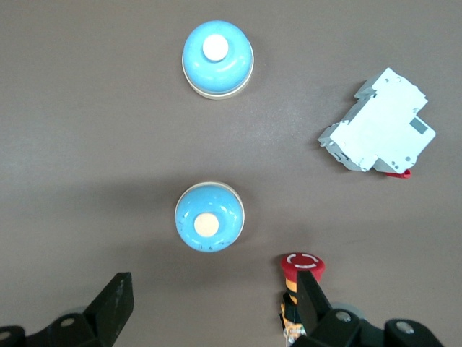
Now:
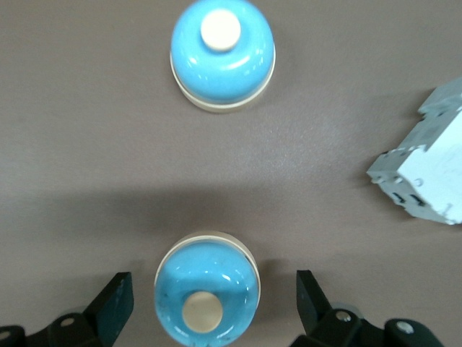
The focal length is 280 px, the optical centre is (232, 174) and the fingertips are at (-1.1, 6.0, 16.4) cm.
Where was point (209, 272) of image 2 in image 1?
[210, 204]
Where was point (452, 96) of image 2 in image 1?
[368, 87]
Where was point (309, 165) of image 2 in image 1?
[278, 135]
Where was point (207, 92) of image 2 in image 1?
[207, 86]
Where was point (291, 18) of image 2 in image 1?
[266, 31]
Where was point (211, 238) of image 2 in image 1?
[211, 184]
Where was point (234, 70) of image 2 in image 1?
[225, 71]
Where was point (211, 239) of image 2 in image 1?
[211, 184]
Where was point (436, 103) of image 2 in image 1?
[362, 91]
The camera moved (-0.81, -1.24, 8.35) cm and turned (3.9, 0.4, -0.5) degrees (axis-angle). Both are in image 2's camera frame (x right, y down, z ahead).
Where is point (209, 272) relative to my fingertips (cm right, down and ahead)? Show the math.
Same point in image 1: (210, 204)
Lens distortion: small
Corrected for the turn = (210, 204) rotated by (-3.9, -0.4, 0.5) degrees = (207, 223)
Disparity in y = 223 - 272 = -49 px
Pixels from centre = 223 - 174 = 49 px
Depth = (focal length · move down - pixels from centre · move ahead) / disparity = (280 · (-1.24) - 49 · 8.35) / (-49) = (-347.2 - 409.15) / (-49) = -756.35 / (-49) = 15.4 cm
Right of the camera = (x - centre x) · depth / focal length = (209 - 232) · 15.4 / 280 = -1.3 cm
Down from the camera = (y - centre y) · depth / focal length = (272 - 174) · 15.4 / 280 = 5.4 cm
From the fingertips = (right, down, depth) - fingertips = (-1.3, 5.4, 15.4) - (-1.1, 6.0, 16.4) = (-0.2, -0.6, -1.0) cm
Would closing now pinch that exact spot? yes
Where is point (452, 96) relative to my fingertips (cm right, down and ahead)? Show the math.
Same point in image 1: (368, 87)
Lens distortion: small
Corrected for the turn = (368, 87) rotated by (-3.9, -0.4, 0.5) degrees = (364, 109)
Disparity in x = 364 - 452 = -88 px
Pixels from centre = 364 - 232 = 132 px
Depth = (focal length · move right - pixels from centre · move ahead) / disparity = (280 · (-0.81) - 132 · 8.35) / (-88) = (-226.8 - 1102.2) / (-88) = -1329 / (-88) = 15.1 cm
Right of the camera ≈ 12.0 cm
Down from the camera ≈ -4.3 cm
From the fingertips = (right, down, depth) - fingertips = (12.0, -4.3, 15.1) - (-1.1, 6.0, 16.4) = (13.1, -10.3, -1.3) cm
Would closing now pinch that exact spot? no
